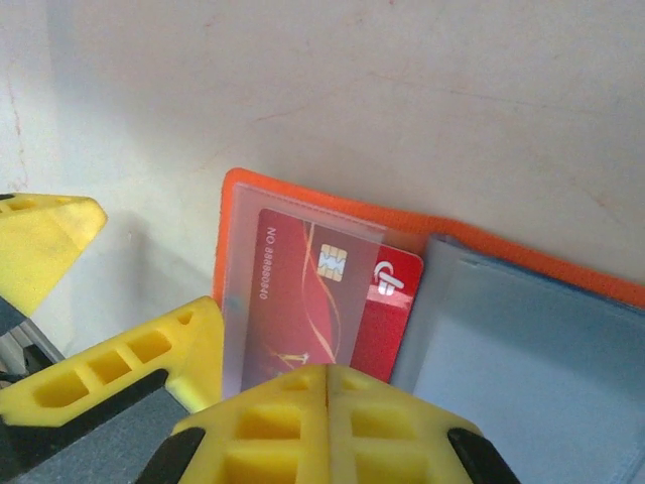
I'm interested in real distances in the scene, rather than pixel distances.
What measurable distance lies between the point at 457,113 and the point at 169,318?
0.10 meters

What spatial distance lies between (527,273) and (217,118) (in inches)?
5.13

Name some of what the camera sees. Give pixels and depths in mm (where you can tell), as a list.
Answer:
- red card [312,303]: 128 mm
- clear sleeve [239,292]
- opened card holder [504,353]: 105 mm

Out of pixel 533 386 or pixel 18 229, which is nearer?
pixel 533 386

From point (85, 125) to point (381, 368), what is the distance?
22.5 cm

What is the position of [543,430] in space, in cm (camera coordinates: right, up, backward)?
(5.9, -5.0, -10.4)

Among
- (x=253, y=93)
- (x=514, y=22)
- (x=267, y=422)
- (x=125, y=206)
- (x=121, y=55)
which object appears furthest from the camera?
(x=125, y=206)

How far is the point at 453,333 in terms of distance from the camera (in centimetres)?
11.2

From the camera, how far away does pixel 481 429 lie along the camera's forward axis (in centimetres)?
11.4

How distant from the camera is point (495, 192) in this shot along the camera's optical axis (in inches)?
4.16

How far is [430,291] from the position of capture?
113 millimetres

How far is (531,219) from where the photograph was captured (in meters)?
0.10

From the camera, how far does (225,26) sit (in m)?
0.15

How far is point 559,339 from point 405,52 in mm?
86

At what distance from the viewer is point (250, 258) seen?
133 millimetres

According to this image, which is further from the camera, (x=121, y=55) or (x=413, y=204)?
(x=121, y=55)

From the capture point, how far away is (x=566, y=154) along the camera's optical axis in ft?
0.31

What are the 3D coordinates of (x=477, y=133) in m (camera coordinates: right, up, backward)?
(0.042, 0.029, -0.105)
